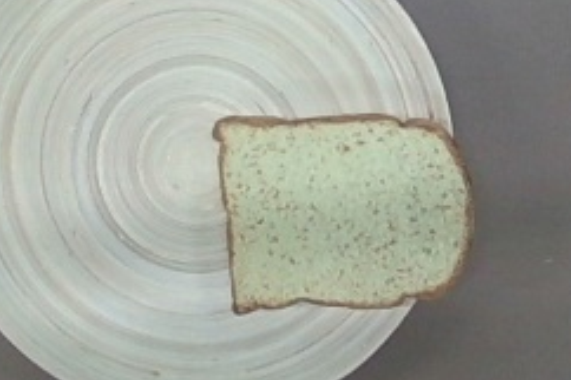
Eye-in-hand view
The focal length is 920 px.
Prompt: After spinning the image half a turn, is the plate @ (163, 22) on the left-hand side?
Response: No

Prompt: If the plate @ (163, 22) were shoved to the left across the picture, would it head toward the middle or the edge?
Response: The edge

